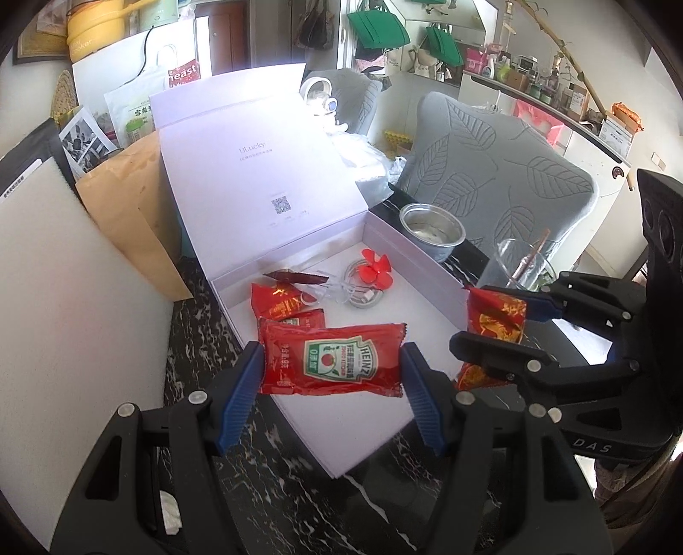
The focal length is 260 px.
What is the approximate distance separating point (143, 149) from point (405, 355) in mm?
327

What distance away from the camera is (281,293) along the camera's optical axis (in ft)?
0.910

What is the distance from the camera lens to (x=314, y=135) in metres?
0.334

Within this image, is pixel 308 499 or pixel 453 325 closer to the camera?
pixel 308 499

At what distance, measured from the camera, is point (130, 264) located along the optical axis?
23.3cm

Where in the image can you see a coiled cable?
[353, 296]

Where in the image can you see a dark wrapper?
(297, 278)

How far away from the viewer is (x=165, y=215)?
0.937ft

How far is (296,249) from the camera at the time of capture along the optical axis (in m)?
0.311

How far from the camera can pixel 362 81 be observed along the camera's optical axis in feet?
1.781

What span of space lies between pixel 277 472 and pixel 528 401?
0.215 metres

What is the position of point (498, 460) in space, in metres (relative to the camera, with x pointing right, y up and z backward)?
(0.179, -0.200, -0.186)

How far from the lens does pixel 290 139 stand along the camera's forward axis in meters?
0.319

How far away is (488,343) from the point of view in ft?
0.355

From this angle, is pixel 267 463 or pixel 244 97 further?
pixel 244 97

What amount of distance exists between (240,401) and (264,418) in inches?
6.87

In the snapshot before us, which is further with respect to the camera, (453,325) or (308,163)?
(308,163)

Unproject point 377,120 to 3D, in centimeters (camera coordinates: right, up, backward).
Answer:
(40.8, 138.6, -204.5)

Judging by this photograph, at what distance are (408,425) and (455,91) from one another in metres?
2.243

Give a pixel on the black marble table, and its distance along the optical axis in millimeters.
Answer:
(265, 487), 176 millimeters

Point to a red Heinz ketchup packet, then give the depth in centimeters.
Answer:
(331,361), 11.6 centimeters

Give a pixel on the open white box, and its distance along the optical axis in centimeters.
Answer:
[431, 282], 30.5 centimeters
